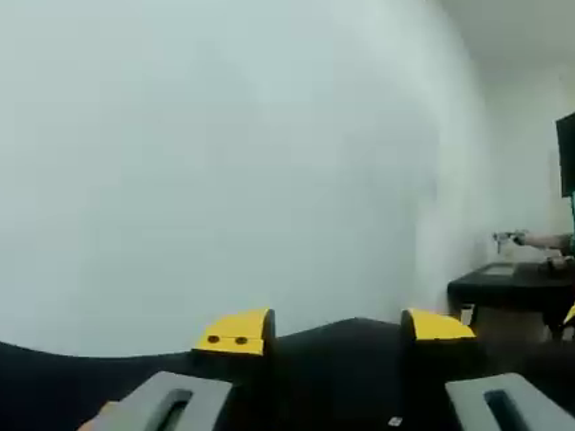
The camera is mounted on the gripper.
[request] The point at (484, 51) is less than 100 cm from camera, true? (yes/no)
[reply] no
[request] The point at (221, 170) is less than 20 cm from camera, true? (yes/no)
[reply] no
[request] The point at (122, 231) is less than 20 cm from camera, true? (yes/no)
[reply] no
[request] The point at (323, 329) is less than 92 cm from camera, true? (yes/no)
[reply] yes
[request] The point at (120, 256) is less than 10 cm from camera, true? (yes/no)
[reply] no
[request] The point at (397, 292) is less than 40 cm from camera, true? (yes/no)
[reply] no
